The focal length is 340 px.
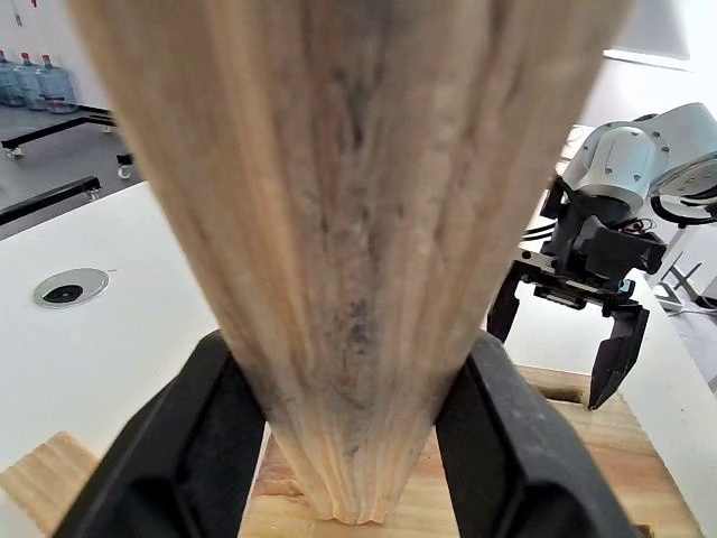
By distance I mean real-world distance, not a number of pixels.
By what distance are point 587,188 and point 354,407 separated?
25.7cm

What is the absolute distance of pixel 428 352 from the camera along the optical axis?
0.060 metres

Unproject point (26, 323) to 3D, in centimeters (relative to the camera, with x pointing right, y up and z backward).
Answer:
(-24.7, -2.2, -24.9)

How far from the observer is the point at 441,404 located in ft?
0.244

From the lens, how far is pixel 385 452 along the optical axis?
0.084 metres

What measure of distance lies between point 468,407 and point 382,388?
0.016 meters

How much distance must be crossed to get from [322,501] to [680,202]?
0.364 metres

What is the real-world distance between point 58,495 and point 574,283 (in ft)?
1.046

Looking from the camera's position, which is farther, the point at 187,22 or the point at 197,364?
the point at 197,364

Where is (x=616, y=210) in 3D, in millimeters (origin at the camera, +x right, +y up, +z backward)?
(176, 57, -232)

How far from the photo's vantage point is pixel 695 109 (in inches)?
9.81

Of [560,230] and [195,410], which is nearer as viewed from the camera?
[195,410]

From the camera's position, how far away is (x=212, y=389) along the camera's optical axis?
5.9 cm

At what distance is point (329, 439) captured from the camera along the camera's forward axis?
0.256 ft

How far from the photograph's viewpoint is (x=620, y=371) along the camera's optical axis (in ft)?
0.718

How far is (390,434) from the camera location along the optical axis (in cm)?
7.8

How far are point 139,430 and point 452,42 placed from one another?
6.8cm

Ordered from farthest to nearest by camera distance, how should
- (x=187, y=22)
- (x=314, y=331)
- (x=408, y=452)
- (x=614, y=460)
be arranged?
(x=614, y=460) > (x=408, y=452) > (x=314, y=331) > (x=187, y=22)

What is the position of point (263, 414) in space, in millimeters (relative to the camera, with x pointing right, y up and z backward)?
(-22, -27, -77)

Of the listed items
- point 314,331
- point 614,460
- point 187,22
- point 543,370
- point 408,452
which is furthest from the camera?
point 543,370

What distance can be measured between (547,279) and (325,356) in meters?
0.237

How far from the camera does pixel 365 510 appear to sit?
0.112m

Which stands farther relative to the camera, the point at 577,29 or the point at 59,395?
the point at 59,395
